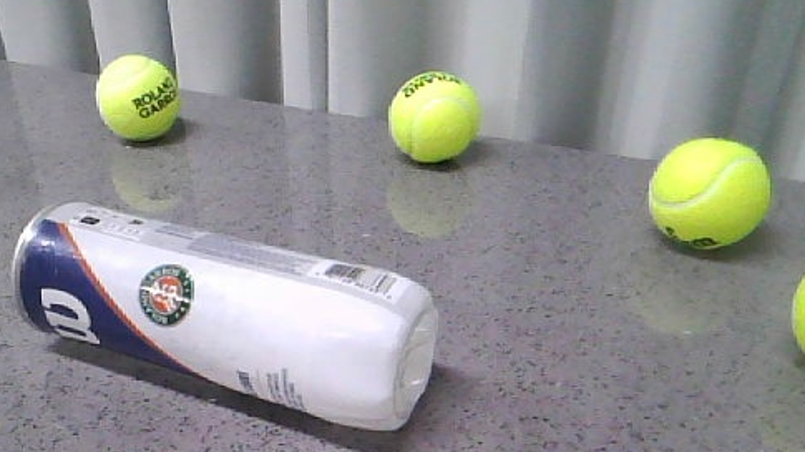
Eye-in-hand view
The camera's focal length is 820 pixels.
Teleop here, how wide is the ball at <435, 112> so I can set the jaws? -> 68 millimetres
